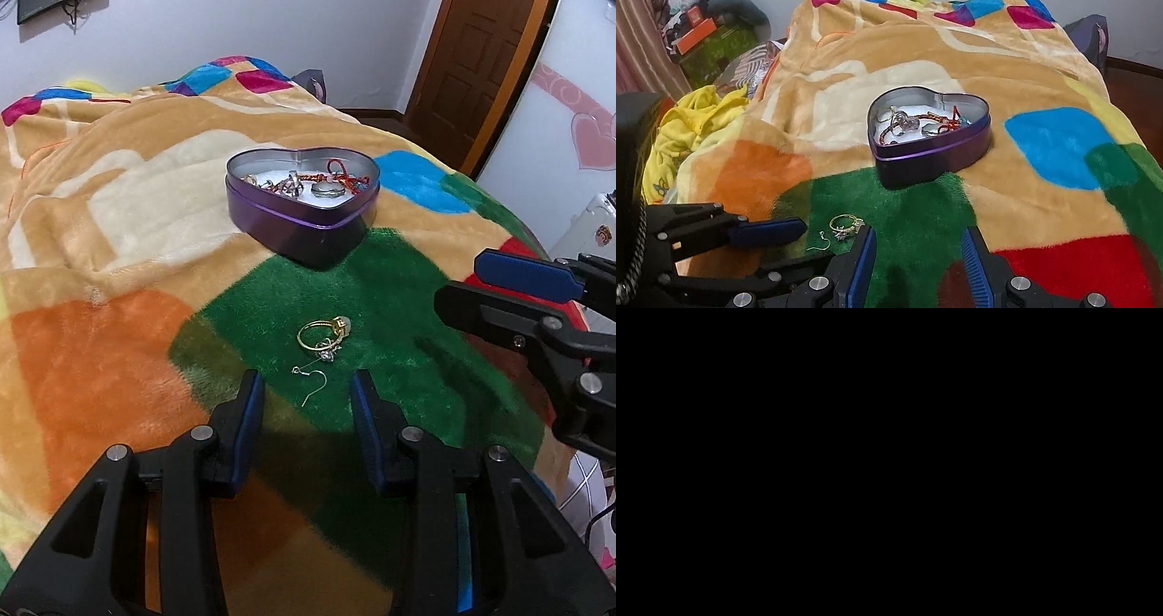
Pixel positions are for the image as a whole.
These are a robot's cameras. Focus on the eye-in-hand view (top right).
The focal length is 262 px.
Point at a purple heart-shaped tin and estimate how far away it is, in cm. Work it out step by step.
Pixel: (930, 154)
Edges: (869, 145), (990, 116)
Size in the image = √((990 - 869)² + (145 - 116)²) = 124 px
Real size ≈ 9.1 cm
Depth = focal length × real size / size in the image = 262 × 9.1 / 124 = 19.2 cm
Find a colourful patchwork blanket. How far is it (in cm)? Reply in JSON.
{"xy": [1050, 143], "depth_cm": 19.7}
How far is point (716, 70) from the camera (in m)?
1.19
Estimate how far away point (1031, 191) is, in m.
0.17
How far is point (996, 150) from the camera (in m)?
0.20
